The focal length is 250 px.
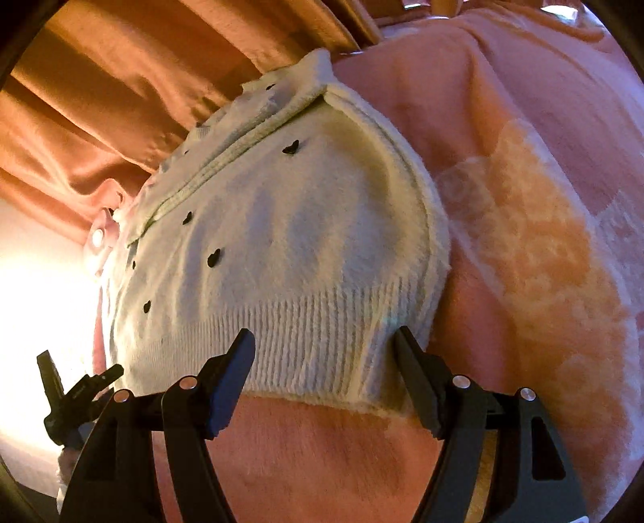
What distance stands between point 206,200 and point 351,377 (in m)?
0.26

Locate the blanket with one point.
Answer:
(543, 241)

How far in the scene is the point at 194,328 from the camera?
195 millimetres

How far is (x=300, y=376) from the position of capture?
0.13m

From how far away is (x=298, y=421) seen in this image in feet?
0.43

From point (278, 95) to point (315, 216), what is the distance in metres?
0.25

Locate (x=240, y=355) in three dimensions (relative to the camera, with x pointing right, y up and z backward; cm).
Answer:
(-3.3, -3.6, -9.6)

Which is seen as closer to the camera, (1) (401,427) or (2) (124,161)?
(1) (401,427)

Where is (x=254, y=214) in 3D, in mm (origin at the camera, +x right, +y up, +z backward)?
(-54, 44, -198)

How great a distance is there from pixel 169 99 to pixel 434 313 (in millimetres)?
564

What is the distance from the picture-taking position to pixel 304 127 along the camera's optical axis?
0.22 meters

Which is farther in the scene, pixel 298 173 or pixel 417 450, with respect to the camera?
pixel 298 173

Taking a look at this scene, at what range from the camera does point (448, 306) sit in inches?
4.06

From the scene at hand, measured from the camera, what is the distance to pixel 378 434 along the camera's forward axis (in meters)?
0.10

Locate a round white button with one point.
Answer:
[100,237]

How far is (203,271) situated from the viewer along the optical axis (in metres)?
0.21

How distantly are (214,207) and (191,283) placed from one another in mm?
85

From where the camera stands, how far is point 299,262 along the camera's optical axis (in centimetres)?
15.3

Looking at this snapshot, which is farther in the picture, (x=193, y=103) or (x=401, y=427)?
(x=193, y=103)
